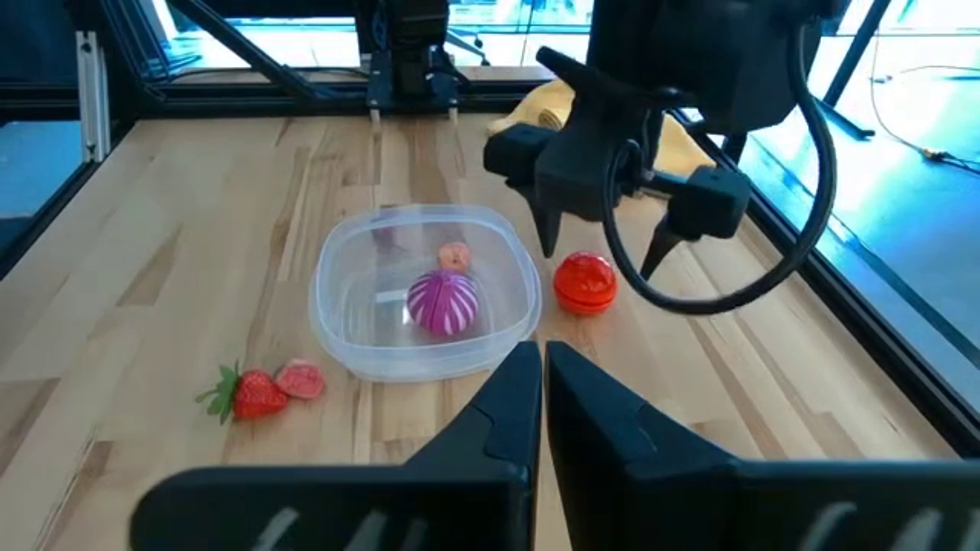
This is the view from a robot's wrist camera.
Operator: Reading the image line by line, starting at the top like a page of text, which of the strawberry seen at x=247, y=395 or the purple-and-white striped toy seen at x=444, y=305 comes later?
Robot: the strawberry
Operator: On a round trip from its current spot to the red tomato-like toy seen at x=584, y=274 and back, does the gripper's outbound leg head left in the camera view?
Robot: no
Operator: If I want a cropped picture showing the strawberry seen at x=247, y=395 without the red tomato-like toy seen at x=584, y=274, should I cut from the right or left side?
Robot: right
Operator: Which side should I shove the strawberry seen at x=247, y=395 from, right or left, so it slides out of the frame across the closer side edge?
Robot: right
